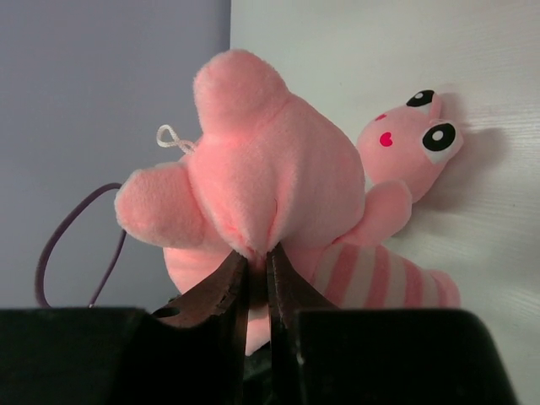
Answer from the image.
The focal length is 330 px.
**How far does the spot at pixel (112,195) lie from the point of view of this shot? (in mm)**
750 millimeters.

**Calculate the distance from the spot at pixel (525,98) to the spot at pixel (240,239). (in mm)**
321 millimeters.

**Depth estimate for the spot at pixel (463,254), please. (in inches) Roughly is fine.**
14 inches.

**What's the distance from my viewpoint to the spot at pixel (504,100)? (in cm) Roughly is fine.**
32 centimeters.

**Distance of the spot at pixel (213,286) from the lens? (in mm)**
92 millimeters.

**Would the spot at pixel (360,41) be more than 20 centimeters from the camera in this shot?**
Yes.

